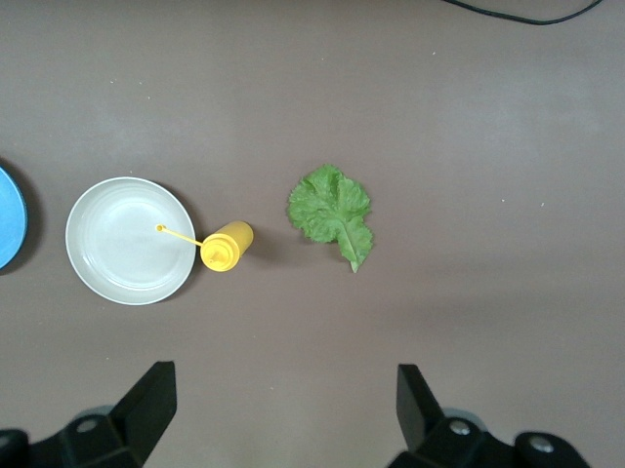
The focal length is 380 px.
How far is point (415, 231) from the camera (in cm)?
59.6
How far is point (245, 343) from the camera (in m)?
0.620
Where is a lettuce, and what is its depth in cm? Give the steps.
Location: (332, 209)
Edges: (297, 185), (372, 239)
Size in the image = sqrt((372 - 297)^2 + (239 - 185)^2) = 92 px
Real size ≈ 14.3 cm
Depth = focal length * real size / size in the image = 380 * 14.3 / 92 = 59.1 cm
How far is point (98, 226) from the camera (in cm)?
58.4
